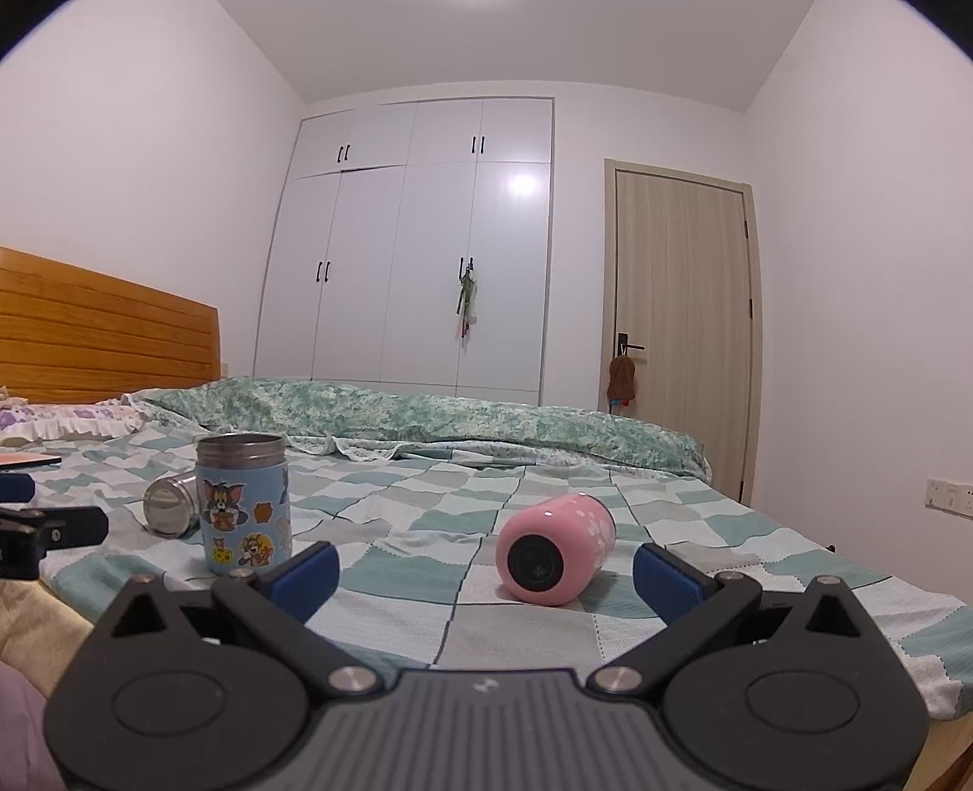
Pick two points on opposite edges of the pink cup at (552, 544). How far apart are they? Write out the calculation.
Actual size: about 7.7 cm
Edges: (520, 511), (590, 582)
Size in the image = sqrt((590 - 520)^2 + (582 - 511)^2) = 100 px
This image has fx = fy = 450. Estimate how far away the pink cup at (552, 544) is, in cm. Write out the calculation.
Distance = focal length * actual size / size in the image = 450 * 7.7 / 100 = 34.6 cm
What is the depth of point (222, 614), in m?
0.07
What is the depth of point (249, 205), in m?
2.15
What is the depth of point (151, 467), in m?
0.68
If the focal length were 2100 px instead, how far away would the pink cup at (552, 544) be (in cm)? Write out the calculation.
Distance = focal length * actual size / size in the image = 2100 * 7.7 / 100 = 161.7 cm
